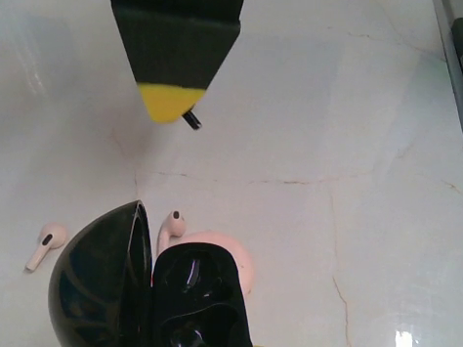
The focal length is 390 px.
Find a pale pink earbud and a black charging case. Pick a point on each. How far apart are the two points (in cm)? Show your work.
Pale pink earbud: pixel (53, 237), depth ≈ 22.8 cm
Black charging case: pixel (117, 315), depth ≈ 6.4 cm
Difference across the image ≈ 7.3 cm
Depth difference = 22.8 − 6.4 = 16.4 cm
Total distance = √(difference across the image² + depth difference²) = √(7.3² + 16.4²) = 18.0 cm
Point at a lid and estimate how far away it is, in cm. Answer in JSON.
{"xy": [101, 290], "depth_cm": 6.6}
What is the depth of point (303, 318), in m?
0.203
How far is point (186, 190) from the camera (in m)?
0.264
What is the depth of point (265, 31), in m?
0.412
